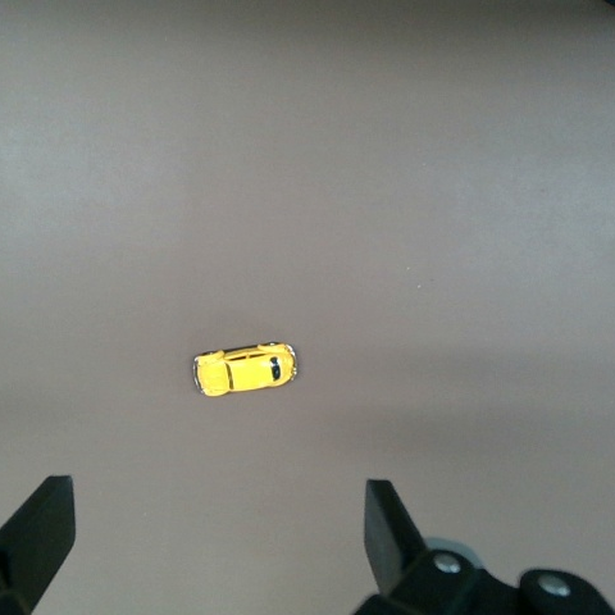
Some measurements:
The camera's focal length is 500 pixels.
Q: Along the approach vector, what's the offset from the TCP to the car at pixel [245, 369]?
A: about 35.2 cm
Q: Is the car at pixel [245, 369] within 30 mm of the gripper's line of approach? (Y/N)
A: N
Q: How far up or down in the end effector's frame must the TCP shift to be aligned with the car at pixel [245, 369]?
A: 4.4 cm down
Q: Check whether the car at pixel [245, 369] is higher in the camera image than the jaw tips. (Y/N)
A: Y
